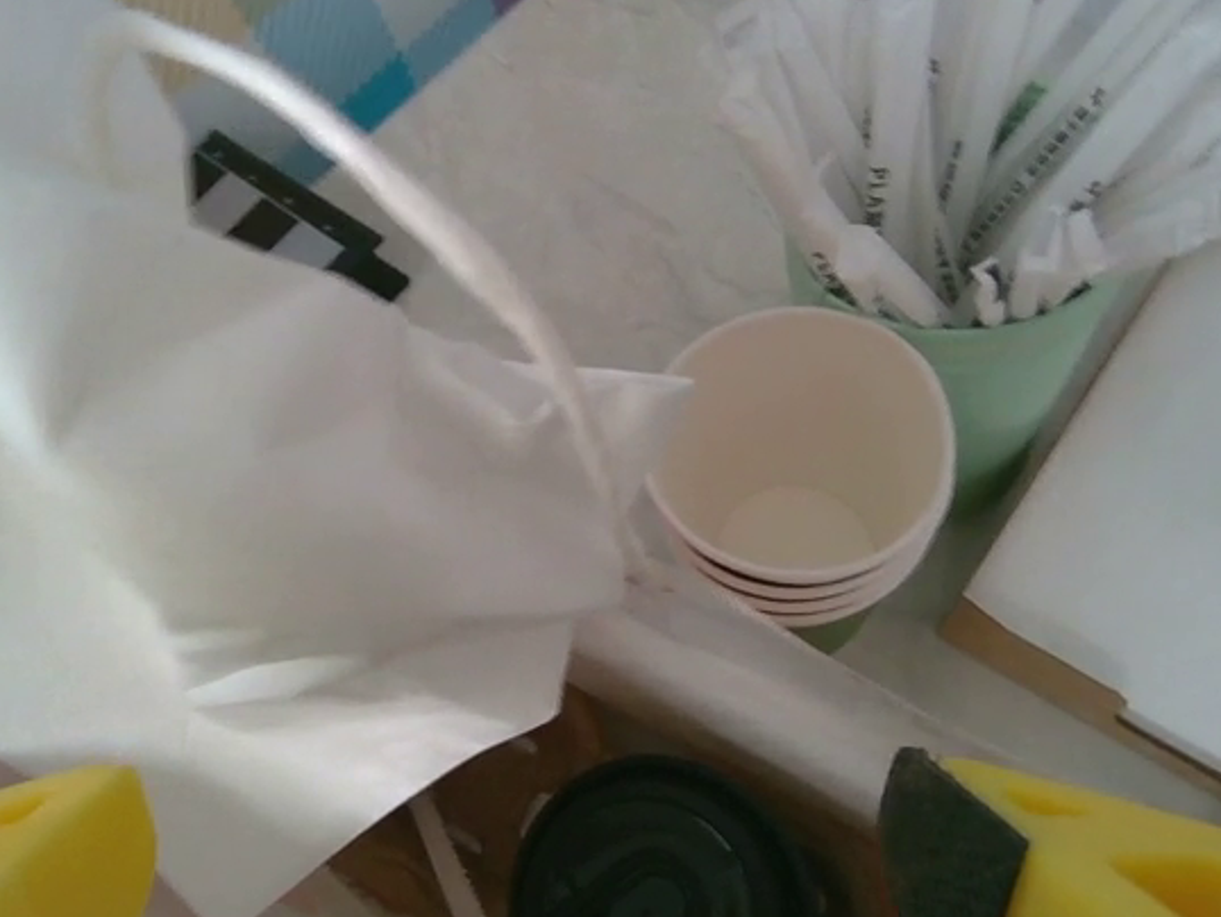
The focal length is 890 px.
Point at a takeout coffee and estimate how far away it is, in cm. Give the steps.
Pixel: (663, 904)
Endpoints: (511, 884), (815, 884)
Size in pixels = 815 - 511 = 304 px
True size ≈ 8.6 cm
Depth = focal length · true size / size in pixels = 890 · 8.6 / 304 = 25.2 cm
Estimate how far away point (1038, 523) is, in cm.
33.9
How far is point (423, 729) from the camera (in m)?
0.149
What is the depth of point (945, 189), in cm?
30.3
